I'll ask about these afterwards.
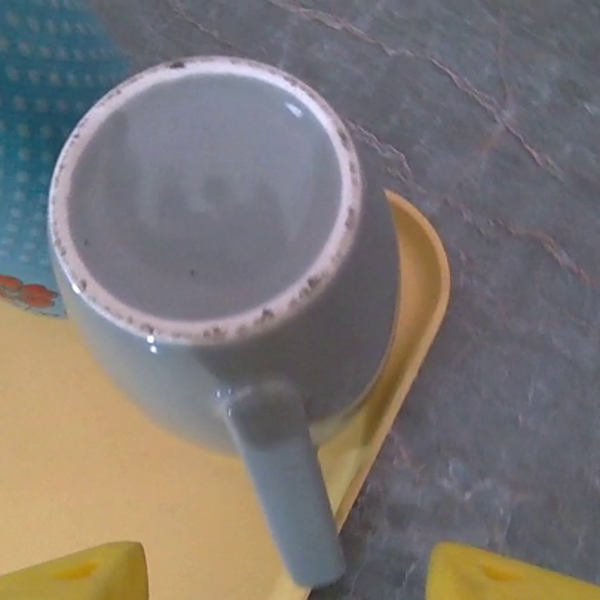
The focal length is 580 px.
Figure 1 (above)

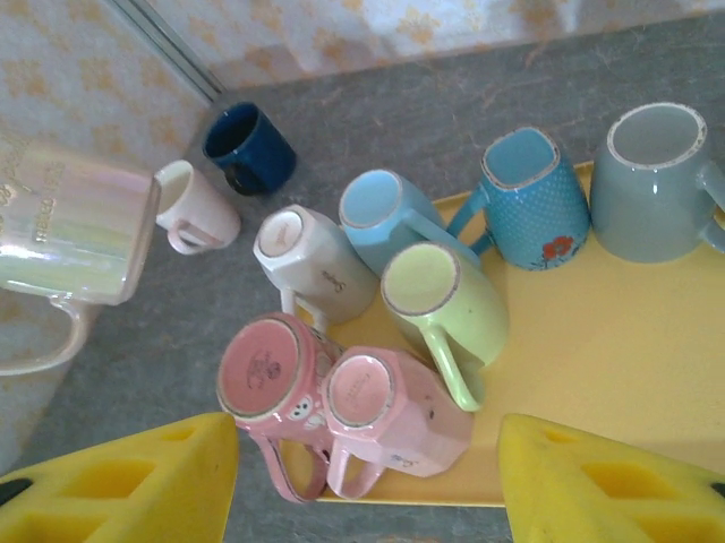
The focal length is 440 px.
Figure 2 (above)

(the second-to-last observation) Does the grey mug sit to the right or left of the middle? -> left
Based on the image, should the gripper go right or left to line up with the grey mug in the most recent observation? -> right
